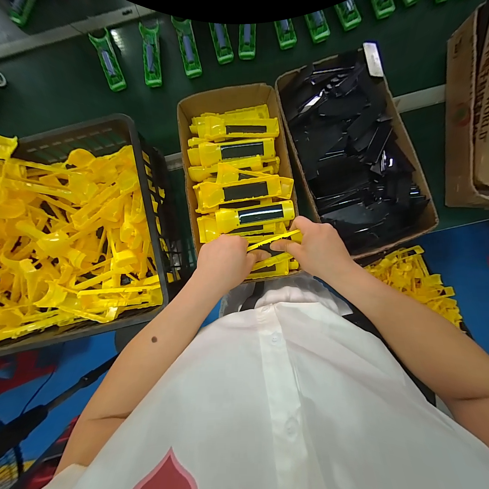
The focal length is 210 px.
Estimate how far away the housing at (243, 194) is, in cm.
43.5
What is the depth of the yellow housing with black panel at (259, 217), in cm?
42.2
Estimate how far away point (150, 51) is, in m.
0.55
